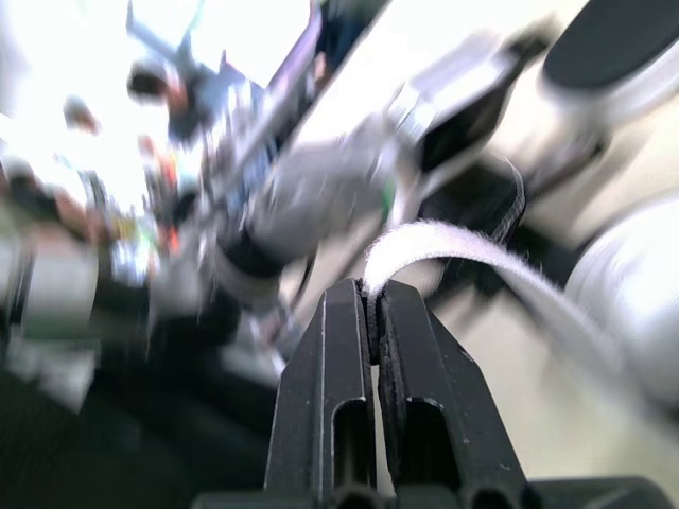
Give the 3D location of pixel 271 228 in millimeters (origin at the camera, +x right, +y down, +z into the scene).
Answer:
(-43, -18, 256)

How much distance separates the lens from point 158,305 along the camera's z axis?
1.000 feet

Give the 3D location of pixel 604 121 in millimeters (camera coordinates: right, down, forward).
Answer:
(116, -60, 180)

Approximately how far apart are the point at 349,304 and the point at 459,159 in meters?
0.113

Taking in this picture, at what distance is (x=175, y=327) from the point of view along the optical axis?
0.308 metres

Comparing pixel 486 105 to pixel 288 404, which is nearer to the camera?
pixel 288 404

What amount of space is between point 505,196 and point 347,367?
0.462ft

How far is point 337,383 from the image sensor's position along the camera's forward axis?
0.210 ft

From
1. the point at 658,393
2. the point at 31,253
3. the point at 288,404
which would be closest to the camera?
the point at 288,404

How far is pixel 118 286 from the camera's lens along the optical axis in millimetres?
293

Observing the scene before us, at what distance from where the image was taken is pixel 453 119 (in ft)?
0.468

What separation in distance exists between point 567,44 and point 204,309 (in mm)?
284

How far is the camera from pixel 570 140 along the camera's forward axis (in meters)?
0.198

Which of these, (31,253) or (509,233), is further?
(31,253)

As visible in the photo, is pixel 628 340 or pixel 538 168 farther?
pixel 538 168

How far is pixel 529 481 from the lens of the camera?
54mm

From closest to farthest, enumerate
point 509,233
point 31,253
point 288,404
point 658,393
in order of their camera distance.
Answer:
point 288,404 → point 658,393 → point 509,233 → point 31,253

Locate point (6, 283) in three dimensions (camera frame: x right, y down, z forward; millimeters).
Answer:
(-202, 16, 247)

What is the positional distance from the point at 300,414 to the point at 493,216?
0.143 metres

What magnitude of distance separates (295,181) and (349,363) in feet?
0.599

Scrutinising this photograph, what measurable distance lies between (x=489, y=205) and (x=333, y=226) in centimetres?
9.8

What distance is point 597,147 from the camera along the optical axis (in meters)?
0.188

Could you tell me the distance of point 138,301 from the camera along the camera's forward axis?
0.982 feet
